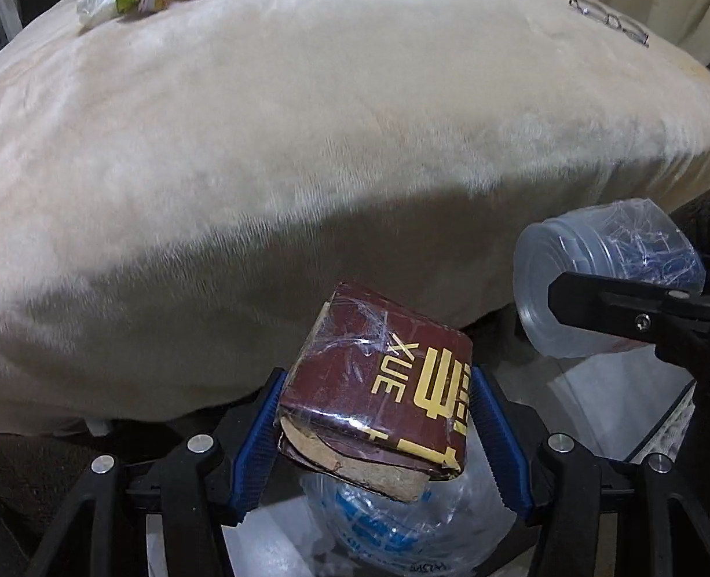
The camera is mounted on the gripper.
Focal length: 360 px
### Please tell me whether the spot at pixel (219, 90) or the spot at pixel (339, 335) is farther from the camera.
The spot at pixel (219, 90)

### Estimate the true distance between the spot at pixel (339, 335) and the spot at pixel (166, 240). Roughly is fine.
76 millimetres

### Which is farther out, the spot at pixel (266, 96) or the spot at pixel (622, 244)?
The spot at pixel (266, 96)

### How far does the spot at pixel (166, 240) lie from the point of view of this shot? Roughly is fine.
124 millimetres

